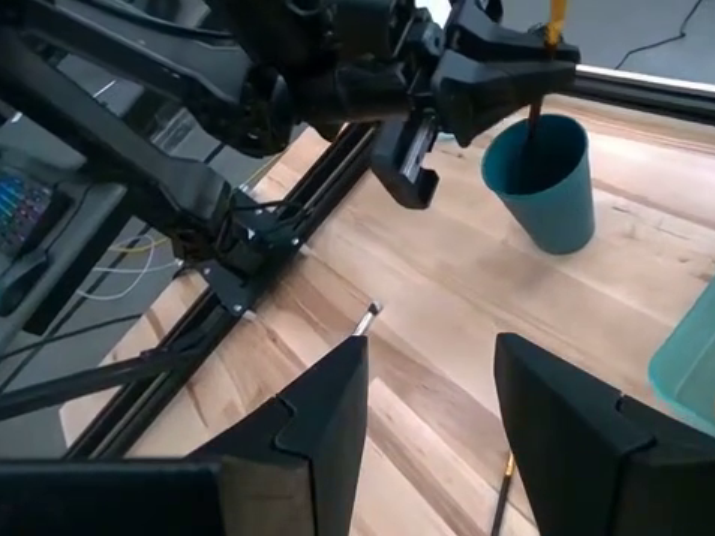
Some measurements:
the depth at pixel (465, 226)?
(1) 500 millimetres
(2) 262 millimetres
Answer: 1
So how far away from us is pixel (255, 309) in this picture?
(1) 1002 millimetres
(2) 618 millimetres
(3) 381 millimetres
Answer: 2
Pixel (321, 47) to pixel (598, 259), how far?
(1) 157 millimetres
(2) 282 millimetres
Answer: 2
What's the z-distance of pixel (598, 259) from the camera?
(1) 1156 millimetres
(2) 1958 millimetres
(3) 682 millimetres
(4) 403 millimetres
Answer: 4
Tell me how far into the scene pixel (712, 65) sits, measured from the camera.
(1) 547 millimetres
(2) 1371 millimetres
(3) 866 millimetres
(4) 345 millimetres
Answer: 2
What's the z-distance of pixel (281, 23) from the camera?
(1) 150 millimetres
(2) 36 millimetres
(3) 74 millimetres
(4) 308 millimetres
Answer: 4
